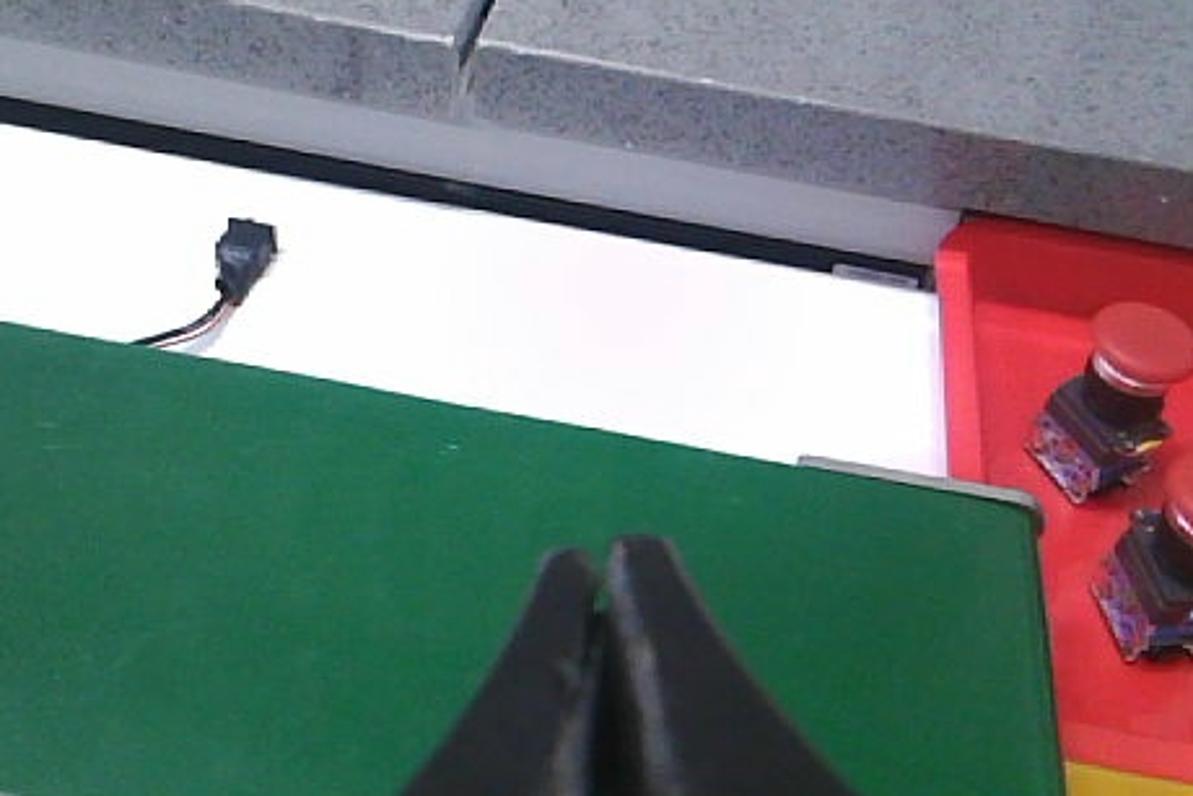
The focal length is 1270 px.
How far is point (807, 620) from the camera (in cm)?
36.9
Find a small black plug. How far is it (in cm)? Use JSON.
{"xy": [247, 247], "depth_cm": 54.5}
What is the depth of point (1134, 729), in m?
0.429
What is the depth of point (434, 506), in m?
0.385
